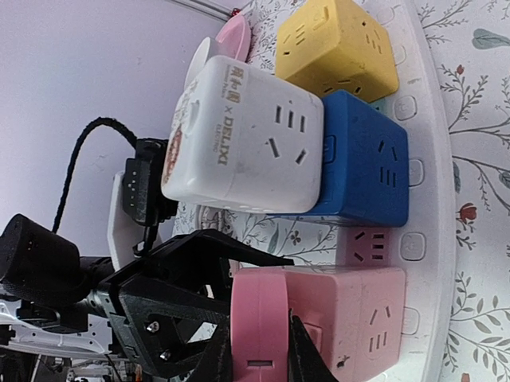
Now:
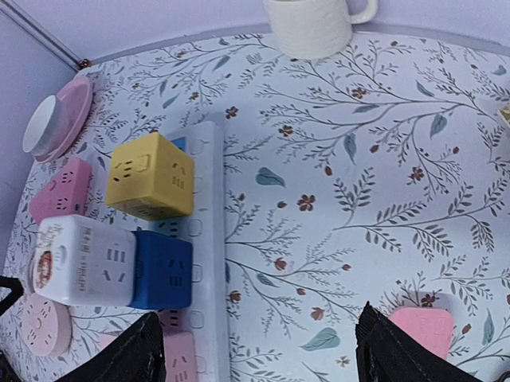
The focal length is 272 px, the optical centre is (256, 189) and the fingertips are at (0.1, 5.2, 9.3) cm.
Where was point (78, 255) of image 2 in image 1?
[219, 105]
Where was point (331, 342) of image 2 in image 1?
out of view
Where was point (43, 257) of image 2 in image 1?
[174, 137]
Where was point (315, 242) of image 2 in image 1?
out of view
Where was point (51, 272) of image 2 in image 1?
[179, 150]
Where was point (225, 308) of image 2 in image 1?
[454, 231]
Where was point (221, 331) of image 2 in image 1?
[448, 266]
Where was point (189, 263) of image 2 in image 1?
[404, 155]
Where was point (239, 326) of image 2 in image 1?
[472, 261]
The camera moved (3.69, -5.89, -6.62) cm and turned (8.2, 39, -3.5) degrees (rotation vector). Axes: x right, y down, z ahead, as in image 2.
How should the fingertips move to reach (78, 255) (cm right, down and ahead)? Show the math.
In image 1: (219, 105)
Lens distortion: too large to triangulate
Estimated depth ≈ 13.3 cm
Right of the camera ≈ -10.5 cm
Down from the camera ≈ 3.9 cm
Offset = (right, down, depth) - fingertips = (-10.5, 3.9, 13.3) - (0.1, 5.2, 9.3) = (-10.6, -1.3, 4.0) cm
Between the fingers? no
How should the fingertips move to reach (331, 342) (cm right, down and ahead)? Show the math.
In image 1: out of view, so can't triangulate
Estimated depth ≈ 19.9 cm
Right of the camera ≈ 6.4 cm
Down from the camera ≈ 13.0 cm
Offset = (right, down, depth) - fingertips = (6.4, 13.0, 19.9) - (0.1, 5.2, 9.3) = (6.3, 7.8, 10.6) cm
Between the fingers? no
